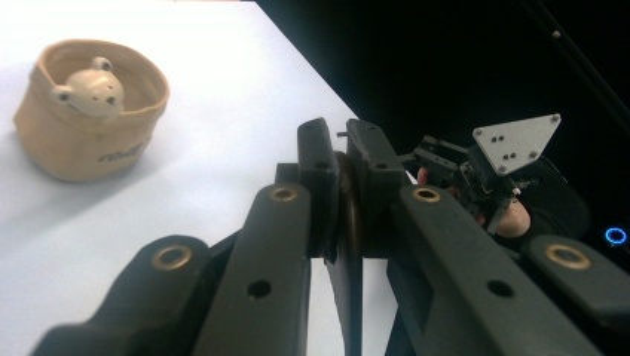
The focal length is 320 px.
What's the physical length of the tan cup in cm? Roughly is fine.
around 11 centimetres
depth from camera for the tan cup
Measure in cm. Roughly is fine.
around 21 centimetres
